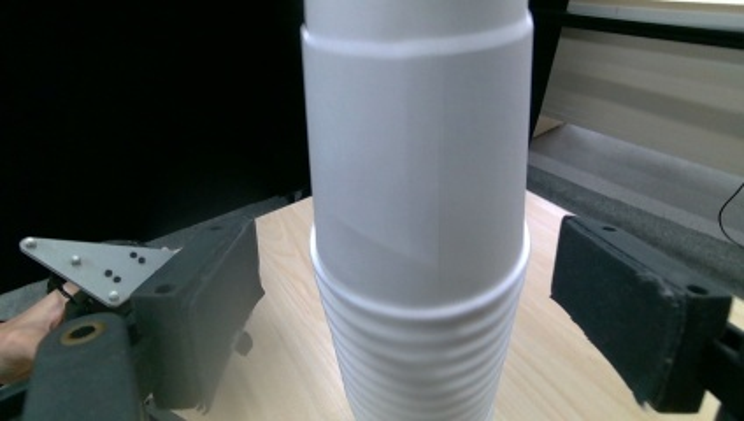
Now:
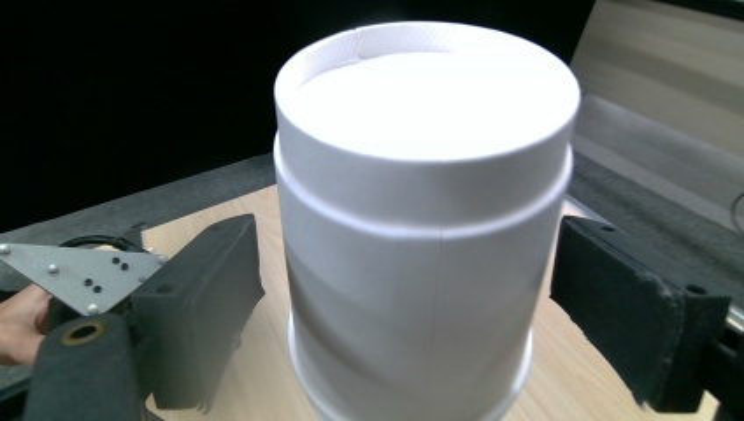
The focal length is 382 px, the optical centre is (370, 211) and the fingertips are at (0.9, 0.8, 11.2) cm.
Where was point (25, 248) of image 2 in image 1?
[49, 242]
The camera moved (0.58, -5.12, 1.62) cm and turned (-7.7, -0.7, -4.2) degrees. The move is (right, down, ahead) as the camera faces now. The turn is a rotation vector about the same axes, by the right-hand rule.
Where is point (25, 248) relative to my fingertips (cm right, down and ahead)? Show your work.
Same point in image 1: (49, 242)
Lens distortion: small
With the camera's turn undone = (49, 242) rotated by (7.7, 0.7, 4.2) degrees = (57, 167)
Shift in y = 167 − 248 = -81 px
Pixels from centre = 167 − 211 = -44 px
Depth = (focal length × move down − pixels from centre × move ahead) ÷ shift = (382 × (-5.12) − (-44) × 1.62) ÷ (-81) = (-1955.84 − (-71.28)) ÷ (-81) = -1884.56 ÷ (-81) = 23.3 cm
Right of the camera ≈ -21.3 cm
Down from the camera ≈ 2.3 cm
Offset = (right, down, depth) − fingertips = (-21.3, 2.3, 23.3) − (0.9, 0.8, 11.2) = (-22.2, 1.5, 12.1) cm
Between the fingers? no
